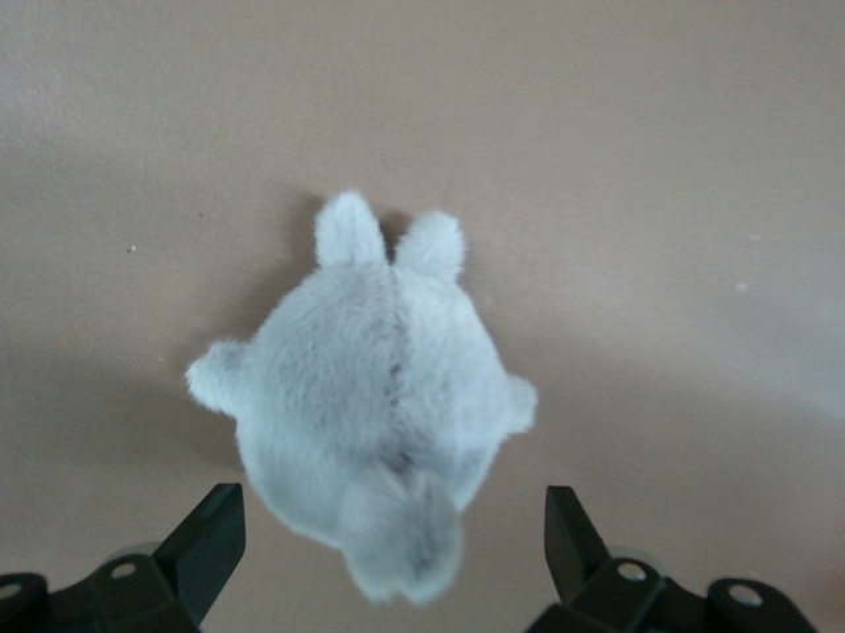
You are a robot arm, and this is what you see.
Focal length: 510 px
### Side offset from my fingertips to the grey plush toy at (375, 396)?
0.004 m left

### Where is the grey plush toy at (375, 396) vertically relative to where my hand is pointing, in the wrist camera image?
0.042 m up

